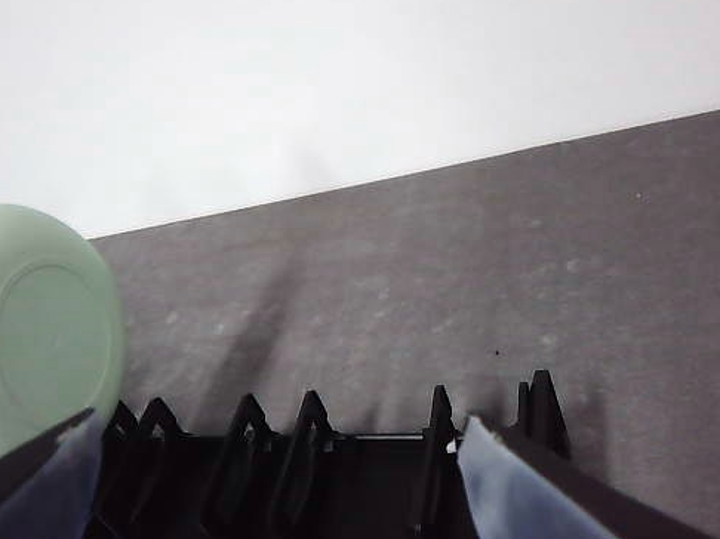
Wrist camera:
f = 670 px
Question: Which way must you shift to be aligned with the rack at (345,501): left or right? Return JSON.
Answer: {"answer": "right"}

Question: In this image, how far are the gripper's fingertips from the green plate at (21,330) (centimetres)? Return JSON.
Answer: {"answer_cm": 33.6}

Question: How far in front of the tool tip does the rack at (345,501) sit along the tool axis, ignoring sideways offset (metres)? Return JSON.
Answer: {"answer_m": 0.279}

